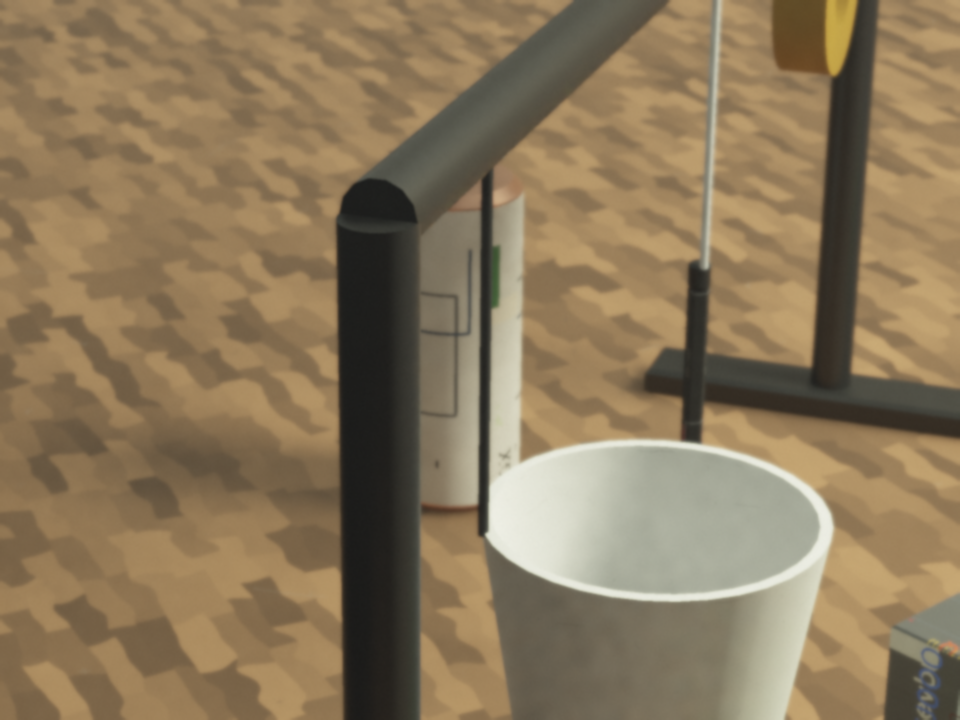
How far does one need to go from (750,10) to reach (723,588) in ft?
3.492

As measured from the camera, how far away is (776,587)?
600 millimetres

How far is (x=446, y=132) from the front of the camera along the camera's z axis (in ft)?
1.788

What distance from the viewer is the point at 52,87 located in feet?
4.959

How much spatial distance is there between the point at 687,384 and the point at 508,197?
14.8 centimetres

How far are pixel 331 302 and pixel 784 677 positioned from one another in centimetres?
60.2

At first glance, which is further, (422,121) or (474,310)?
(422,121)

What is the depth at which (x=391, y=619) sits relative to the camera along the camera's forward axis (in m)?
0.547

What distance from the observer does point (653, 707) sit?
608 millimetres

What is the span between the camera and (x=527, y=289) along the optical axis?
121.6 cm

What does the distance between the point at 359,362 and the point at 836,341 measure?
575mm

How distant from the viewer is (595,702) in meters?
0.612

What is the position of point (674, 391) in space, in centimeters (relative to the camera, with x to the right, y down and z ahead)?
(8.6, 1.4, 109.7)

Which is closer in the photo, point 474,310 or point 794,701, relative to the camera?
point 794,701

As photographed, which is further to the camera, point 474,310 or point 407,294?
point 474,310

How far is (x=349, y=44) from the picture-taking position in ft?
5.258

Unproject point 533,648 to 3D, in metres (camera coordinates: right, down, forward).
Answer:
(0.013, 0.071, 0.616)
